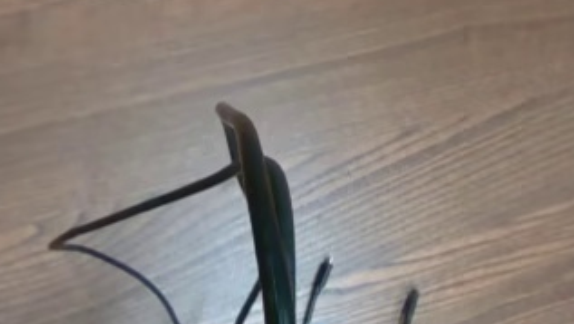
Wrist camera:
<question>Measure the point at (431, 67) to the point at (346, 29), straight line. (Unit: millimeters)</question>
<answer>Just about 102 mm.</answer>
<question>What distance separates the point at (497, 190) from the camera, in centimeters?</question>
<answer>About 60.1 cm.</answer>
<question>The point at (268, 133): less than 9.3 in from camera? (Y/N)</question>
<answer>N</answer>
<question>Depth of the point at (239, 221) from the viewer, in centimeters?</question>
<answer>Depth: 53.5 cm.</answer>
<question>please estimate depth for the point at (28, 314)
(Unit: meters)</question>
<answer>Its depth is about 0.473 m.</answer>
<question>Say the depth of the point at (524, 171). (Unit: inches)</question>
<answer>Close to 24.2 in.</answer>
